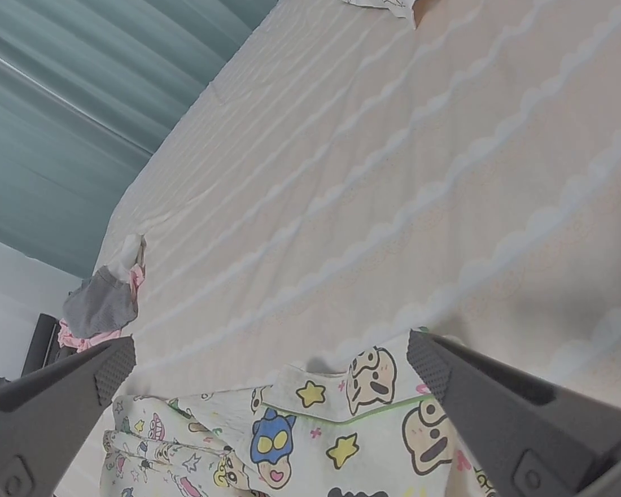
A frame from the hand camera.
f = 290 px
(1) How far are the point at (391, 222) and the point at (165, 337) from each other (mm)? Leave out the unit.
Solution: 402
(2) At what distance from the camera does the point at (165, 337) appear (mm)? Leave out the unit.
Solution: 446
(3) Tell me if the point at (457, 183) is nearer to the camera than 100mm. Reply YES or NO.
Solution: NO
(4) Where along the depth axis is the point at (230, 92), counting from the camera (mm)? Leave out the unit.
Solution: 783
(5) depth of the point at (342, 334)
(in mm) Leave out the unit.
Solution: 247
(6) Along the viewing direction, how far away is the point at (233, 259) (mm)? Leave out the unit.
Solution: 397
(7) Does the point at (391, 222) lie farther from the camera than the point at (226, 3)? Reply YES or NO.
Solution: NO
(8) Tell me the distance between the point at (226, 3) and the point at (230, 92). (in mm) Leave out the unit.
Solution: 751
